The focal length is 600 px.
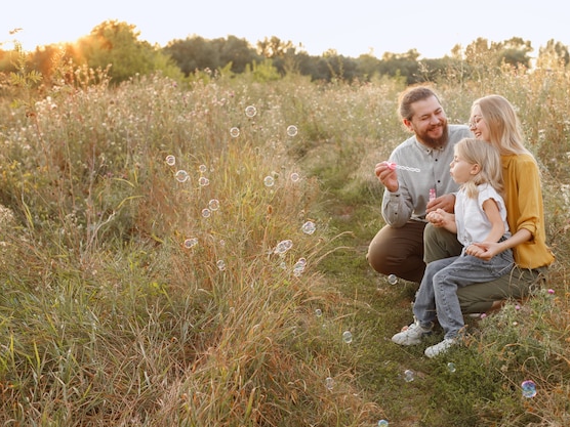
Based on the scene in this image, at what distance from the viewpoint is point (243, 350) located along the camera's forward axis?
8.41ft

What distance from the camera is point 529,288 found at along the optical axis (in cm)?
318

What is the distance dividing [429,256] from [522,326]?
0.98 metres

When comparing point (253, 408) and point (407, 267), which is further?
point (407, 267)

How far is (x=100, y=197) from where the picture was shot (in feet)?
15.4

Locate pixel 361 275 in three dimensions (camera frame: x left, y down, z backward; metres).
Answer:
(-0.59, 0.48, -4.60)

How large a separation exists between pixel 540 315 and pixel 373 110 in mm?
6491

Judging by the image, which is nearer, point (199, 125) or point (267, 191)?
point (267, 191)

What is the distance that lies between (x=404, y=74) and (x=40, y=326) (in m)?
21.5

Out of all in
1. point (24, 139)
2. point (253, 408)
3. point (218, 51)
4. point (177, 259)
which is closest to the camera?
point (253, 408)

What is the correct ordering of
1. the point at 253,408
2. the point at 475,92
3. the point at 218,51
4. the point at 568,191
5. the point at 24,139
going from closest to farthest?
the point at 253,408 → the point at 568,191 → the point at 24,139 → the point at 475,92 → the point at 218,51

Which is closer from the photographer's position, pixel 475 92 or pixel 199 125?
pixel 199 125

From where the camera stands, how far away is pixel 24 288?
316cm

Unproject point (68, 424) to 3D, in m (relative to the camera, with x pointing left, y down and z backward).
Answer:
(0.82, 0.80, -2.29)

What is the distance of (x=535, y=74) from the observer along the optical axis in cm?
734

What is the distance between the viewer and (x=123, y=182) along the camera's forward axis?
5000 millimetres

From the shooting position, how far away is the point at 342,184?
275 inches

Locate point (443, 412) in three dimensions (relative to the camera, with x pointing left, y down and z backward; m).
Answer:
(-0.74, 0.93, -2.81)

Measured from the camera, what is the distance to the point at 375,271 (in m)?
4.71

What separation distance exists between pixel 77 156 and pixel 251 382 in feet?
11.8

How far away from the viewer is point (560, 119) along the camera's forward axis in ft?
19.9

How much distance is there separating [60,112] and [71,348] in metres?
3.59

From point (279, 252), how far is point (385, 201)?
1.16m
